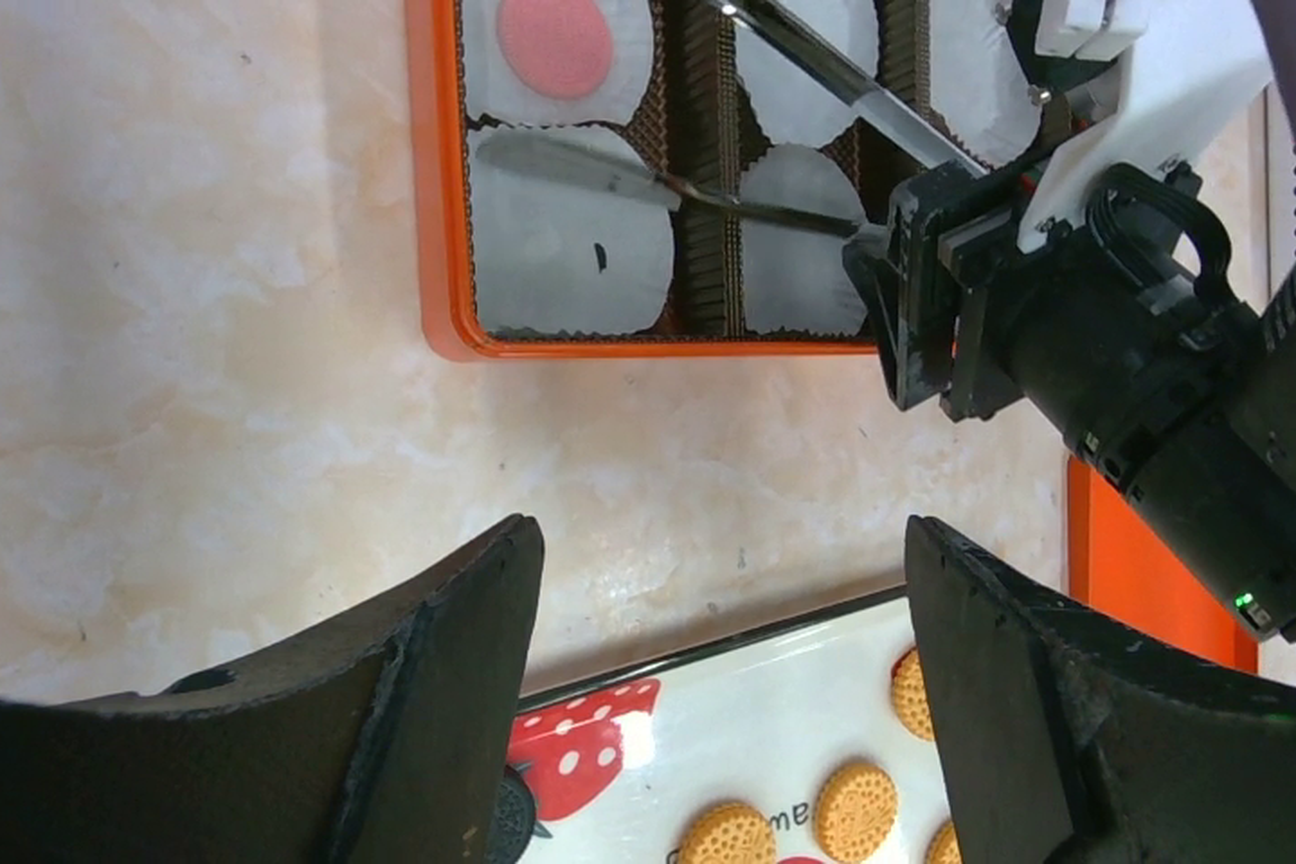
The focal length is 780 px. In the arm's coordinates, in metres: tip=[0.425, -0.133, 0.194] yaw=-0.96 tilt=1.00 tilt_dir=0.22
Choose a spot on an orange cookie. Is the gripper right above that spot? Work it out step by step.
Orange cookie: pixel (857, 796)
Where the gripper would land: (490, 490)
Error right in the picture: about 0.178 m
Error up in the picture: about -0.157 m
Picture right, in the arm's axes = (cos(yaw), sin(yaw)) = (cos(-0.96), sin(-0.96)) = (0.574, -0.819)
Picture up, in the arm's axes = (-sin(yaw), cos(yaw)) = (0.819, 0.574)
Move = error right * picture right + error up * picture up = 0.178 * (0.574, -0.819) + (-0.157) * (0.819, 0.574) = (-0.026, -0.236) m
Target = tip + move = (0.425, -0.133) + (-0.026, -0.236) = (0.399, -0.369) m
Distance to move = sqrt((-0.026)^2 + (-0.236)^2) = 0.237 m
Lined up (within 0.02 m)? 0.237 >= 0.02, so no
